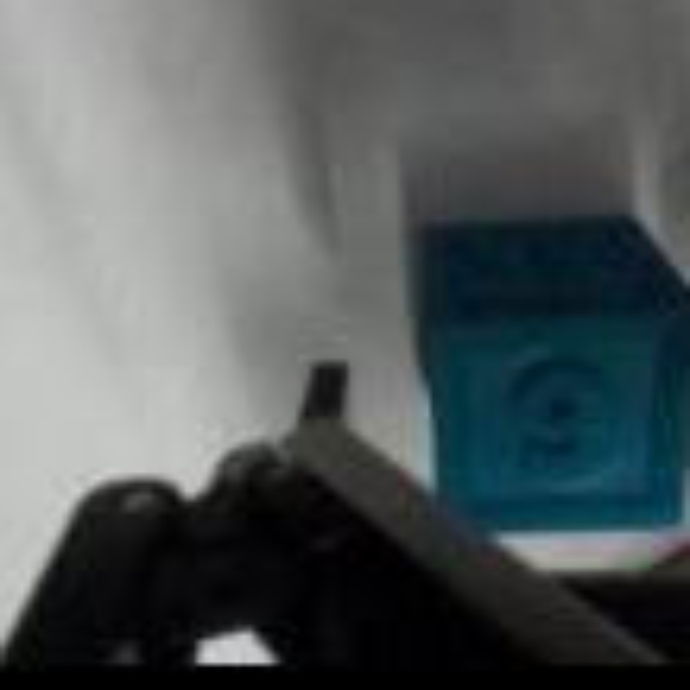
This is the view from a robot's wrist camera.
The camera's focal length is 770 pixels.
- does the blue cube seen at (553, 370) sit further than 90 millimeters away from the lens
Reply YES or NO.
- YES
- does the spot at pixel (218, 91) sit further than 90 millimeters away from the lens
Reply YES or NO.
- YES
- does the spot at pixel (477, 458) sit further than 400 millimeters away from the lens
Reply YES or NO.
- NO
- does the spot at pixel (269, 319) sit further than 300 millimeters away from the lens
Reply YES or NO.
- NO
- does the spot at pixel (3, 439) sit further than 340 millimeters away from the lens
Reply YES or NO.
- NO
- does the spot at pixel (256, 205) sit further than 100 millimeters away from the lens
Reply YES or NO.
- YES
